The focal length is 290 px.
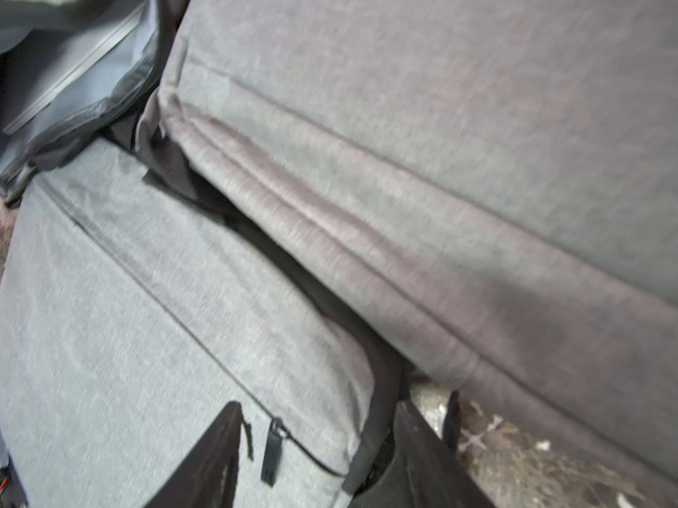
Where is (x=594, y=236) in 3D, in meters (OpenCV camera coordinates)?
(0.072, -0.005, 0.088)

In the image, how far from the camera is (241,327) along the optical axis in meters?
0.149

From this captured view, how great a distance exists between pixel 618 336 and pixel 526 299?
0.074 ft

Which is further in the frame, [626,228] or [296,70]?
[296,70]

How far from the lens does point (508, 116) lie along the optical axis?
96 millimetres

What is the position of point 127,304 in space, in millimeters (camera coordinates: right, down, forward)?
(-148, 33, 186)

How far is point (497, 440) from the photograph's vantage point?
0.460 feet

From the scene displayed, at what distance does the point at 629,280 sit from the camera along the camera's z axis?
0.279 feet

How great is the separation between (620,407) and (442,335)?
0.048 meters

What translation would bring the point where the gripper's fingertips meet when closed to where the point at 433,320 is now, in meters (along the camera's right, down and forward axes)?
(0.040, -0.029, 0.008)

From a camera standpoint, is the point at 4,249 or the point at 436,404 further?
the point at 4,249

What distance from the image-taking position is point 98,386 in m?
0.191

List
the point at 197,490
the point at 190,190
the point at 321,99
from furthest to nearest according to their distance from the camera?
the point at 190,190, the point at 321,99, the point at 197,490

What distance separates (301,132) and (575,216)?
0.100m

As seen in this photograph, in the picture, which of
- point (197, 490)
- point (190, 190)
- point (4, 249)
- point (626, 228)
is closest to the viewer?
point (197, 490)

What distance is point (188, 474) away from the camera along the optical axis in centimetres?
6.2

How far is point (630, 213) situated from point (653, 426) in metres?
0.055

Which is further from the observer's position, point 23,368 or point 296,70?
point 23,368

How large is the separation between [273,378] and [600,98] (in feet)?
0.516

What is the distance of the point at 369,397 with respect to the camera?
129 mm

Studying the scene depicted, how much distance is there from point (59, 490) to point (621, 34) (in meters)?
0.391

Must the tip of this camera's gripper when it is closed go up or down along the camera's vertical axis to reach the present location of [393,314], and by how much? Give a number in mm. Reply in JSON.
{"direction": "up", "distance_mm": 30}

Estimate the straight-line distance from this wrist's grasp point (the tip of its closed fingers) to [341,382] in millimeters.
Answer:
38

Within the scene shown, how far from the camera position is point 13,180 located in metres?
0.254

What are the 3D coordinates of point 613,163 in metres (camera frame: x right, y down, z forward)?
(0.076, -0.024, 0.086)

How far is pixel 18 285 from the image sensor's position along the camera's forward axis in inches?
9.76

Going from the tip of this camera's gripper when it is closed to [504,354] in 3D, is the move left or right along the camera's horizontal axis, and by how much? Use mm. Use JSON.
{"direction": "right", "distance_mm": 60}
